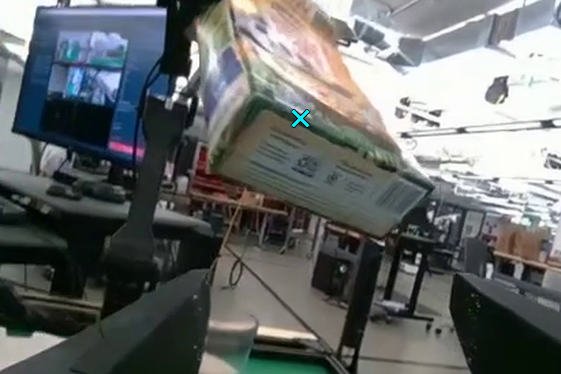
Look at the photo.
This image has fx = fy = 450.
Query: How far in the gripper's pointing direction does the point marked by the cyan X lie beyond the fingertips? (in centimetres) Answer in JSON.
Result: {"result_cm": 17.7}
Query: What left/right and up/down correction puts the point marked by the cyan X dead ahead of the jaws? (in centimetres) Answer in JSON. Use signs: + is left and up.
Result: {"left_cm": 0.6, "up_cm": 1.8}
